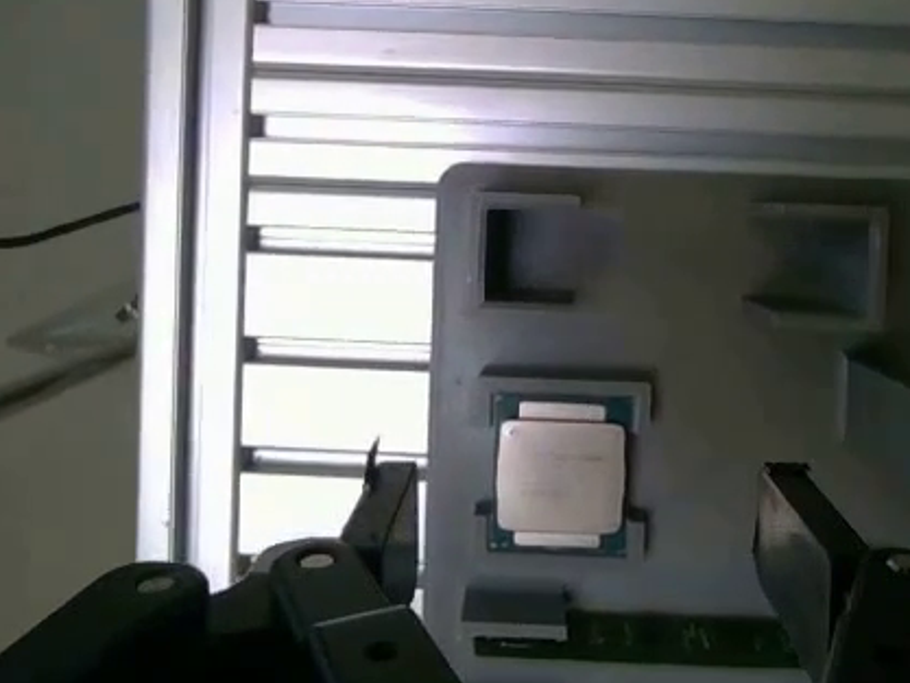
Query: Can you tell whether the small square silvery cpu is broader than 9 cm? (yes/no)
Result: No
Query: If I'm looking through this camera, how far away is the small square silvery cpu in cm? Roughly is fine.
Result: The camera is 29 cm from the small square silvery cpu.
